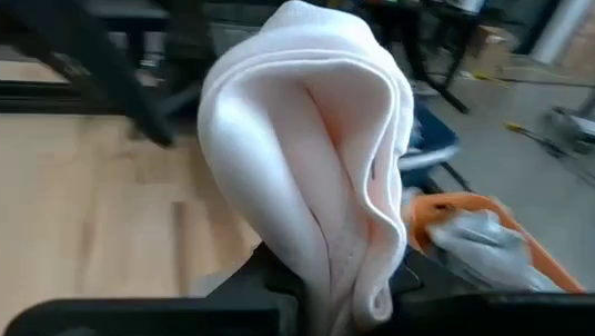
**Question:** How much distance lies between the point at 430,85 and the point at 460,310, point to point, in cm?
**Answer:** 364.0 cm.

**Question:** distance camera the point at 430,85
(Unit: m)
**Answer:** 3.373 m.

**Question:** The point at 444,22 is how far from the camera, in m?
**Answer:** 3.676 m.

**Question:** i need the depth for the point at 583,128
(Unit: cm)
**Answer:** 295.3 cm.

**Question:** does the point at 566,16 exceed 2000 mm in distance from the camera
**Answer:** Yes.

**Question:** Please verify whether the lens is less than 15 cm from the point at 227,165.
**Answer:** Yes.

